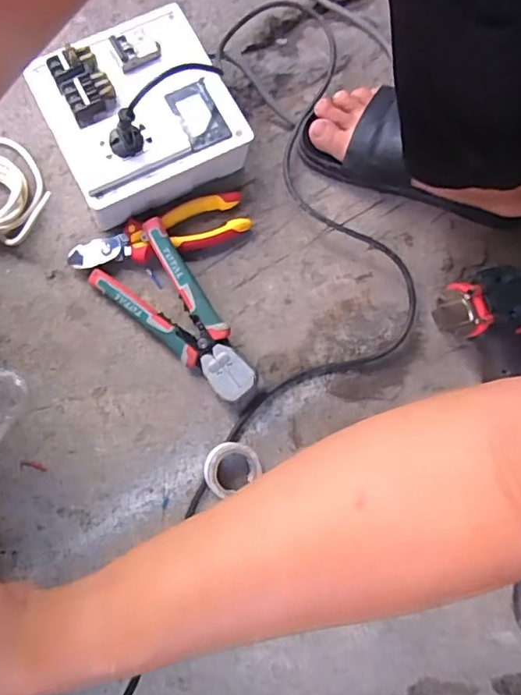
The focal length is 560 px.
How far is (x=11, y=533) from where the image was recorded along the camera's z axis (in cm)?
54.0

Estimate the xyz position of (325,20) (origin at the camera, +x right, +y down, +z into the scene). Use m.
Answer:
(0.078, -0.411, 0.694)

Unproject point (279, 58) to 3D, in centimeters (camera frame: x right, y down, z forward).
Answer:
(2.1, -35.6, 67.3)

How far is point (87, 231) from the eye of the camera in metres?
0.602

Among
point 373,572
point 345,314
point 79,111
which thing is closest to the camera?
point 373,572

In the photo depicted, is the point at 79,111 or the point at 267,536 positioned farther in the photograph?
the point at 79,111

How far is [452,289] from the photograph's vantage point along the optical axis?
1.953 feet

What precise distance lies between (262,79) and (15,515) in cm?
57.0

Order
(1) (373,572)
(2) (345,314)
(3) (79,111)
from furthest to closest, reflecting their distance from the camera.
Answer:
(2) (345,314) → (3) (79,111) → (1) (373,572)

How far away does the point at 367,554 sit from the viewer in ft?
0.927

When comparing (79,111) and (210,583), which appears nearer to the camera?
(210,583)

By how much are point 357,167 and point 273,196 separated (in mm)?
97

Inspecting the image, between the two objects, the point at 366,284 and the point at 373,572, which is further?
the point at 366,284

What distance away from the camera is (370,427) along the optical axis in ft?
1.050

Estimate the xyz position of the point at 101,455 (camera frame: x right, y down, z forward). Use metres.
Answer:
(-0.166, 0.109, 0.565)

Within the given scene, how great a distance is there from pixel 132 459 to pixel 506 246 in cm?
47.8

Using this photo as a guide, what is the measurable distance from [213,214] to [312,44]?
9.99 inches

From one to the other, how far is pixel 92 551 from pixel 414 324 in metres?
0.410

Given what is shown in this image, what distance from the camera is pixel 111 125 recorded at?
0.549 meters

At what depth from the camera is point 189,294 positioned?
22.58 inches

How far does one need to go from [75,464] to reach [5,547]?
0.104 meters

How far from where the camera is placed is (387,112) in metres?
0.613

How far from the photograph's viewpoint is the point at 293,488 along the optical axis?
11.98 inches
